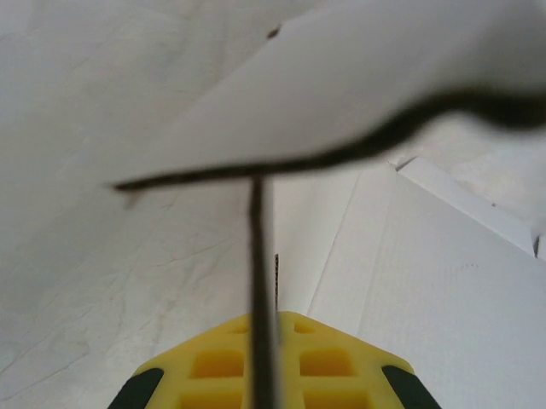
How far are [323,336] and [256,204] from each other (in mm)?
178

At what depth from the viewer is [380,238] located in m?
0.248

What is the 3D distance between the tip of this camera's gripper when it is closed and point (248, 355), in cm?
2.5

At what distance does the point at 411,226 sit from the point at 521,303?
0.105m

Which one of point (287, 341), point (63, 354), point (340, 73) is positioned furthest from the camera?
point (340, 73)

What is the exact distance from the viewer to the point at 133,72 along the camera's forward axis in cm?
25.6

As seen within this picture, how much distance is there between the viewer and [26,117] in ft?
0.795

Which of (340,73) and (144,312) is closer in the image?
(144,312)

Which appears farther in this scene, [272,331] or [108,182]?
[108,182]

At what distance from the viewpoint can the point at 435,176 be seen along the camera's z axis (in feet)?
0.878

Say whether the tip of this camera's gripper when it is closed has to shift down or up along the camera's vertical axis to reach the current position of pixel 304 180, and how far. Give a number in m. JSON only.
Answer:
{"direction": "up", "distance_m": 0.054}

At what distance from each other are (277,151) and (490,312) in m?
0.201

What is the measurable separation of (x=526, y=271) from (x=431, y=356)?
0.359ft

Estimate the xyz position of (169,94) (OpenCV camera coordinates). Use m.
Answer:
(-0.076, -0.086, 0.256)

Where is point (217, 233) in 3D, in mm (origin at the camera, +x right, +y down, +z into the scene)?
(-37, 20, 244)

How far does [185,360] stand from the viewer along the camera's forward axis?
0.066m

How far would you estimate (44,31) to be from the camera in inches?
9.98

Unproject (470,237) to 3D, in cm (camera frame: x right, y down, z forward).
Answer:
(15.9, 2.5, 26.1)

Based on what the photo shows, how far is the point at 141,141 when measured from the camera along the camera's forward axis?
24.8 centimetres

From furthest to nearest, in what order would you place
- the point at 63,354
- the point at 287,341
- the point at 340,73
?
the point at 340,73 > the point at 63,354 > the point at 287,341

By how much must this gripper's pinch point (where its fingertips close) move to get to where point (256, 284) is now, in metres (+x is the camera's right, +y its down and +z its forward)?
(-0.009, 0.021, 0.148)

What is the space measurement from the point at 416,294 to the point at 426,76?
0.183 m

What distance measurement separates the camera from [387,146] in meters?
0.268

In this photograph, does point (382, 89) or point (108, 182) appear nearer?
point (108, 182)

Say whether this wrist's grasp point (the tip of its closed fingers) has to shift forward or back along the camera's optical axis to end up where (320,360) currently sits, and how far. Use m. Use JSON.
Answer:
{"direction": "back", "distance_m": 0.020}

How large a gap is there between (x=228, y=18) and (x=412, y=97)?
166mm

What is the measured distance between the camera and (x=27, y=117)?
24.2cm
